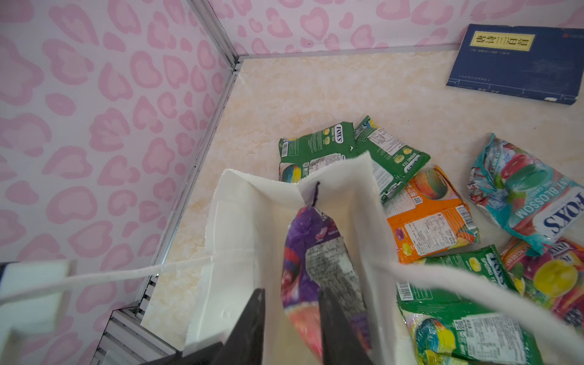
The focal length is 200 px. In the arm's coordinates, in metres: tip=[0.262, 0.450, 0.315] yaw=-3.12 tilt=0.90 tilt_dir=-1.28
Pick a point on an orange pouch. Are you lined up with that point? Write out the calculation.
Orange pouch: pixel (426, 217)
Where the gripper would land if lowered straight down: (341, 278)
Error right in the image ≈ 0.144 m
Error up in the image ≈ 0.085 m
Image right, in the arm's axes = (cos(yaw), sin(yaw)) = (cos(-3.12), sin(-3.12)) = (-1.000, -0.022)
Image up, in the arm's axes = (-sin(yaw), cos(yaw)) = (0.022, -1.000)
Move = error right × image right + error up × image up = 0.144 × (-1.000, -0.022) + 0.085 × (0.022, -1.000) = (-0.142, -0.088) m
New position = tip + move = (0.262, 0.450) + (-0.142, -0.088) = (0.120, 0.362) m
Distance to move = √((-0.142)² + (-0.088)²) = 0.167 m
Lined up (within 0.02 m)? 0.167 ≥ 0.02, so no
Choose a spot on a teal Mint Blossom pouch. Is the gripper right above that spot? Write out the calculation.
Teal Mint Blossom pouch: pixel (521, 189)
Where the gripper would land if lowered straight down: (341, 278)
Error right in the image ≈ 0.272 m
Error up in the image ≈ 0.112 m
Image right, in the arm's axes = (cos(yaw), sin(yaw)) = (cos(-3.12), sin(-3.12)) = (-1.000, -0.022)
Image up, in the arm's axes = (-sin(yaw), cos(yaw)) = (0.022, -1.000)
Move = error right × image right + error up × image up = 0.272 × (-1.000, -0.022) + 0.112 × (0.022, -1.000) = (-0.270, -0.118) m
New position = tip + move = (0.262, 0.450) + (-0.270, -0.118) = (-0.008, 0.332) m
Distance to move = √((-0.270)² + (-0.118)²) = 0.295 m
Lined up (within 0.02 m)? 0.295 ≥ 0.02, so no
